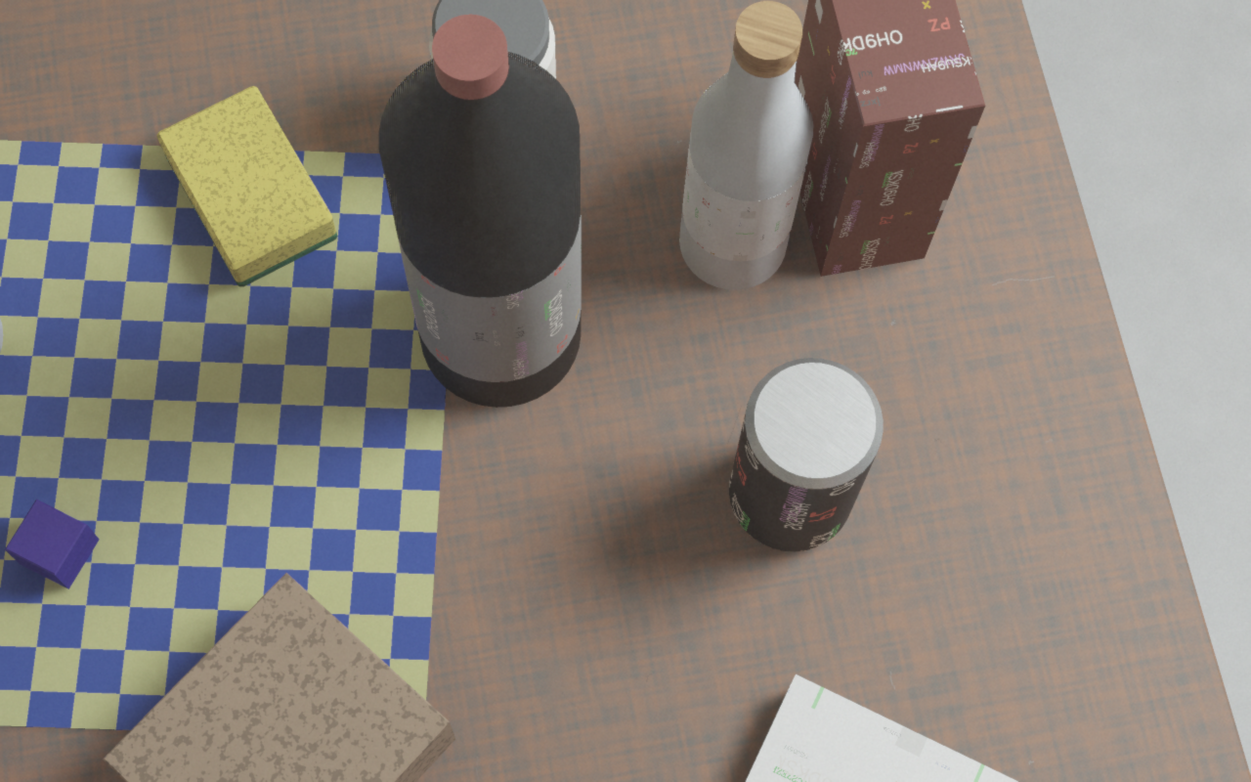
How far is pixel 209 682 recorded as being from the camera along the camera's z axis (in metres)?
0.975

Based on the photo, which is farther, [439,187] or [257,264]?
[257,264]

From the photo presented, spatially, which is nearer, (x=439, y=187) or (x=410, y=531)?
(x=439, y=187)

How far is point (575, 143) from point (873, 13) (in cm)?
18.1

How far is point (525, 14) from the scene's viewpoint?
3.397 ft

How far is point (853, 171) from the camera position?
3.229ft

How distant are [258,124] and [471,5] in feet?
0.485

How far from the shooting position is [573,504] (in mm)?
1062

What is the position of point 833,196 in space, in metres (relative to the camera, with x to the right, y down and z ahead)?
(0.107, -0.100, 1.036)

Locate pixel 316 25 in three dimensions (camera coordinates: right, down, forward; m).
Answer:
(-0.178, -0.211, 1.156)

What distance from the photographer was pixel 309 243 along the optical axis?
1.095m

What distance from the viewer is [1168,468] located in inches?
67.23

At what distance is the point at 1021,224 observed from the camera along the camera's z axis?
3.680 ft

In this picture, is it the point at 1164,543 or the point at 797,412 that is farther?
the point at 1164,543

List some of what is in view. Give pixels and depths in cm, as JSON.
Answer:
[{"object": "cube", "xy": [52, 543], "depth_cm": 101.7}]

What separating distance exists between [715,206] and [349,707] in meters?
0.308

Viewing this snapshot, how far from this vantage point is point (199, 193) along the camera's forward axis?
42.78 inches

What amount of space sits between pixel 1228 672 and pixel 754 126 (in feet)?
2.951
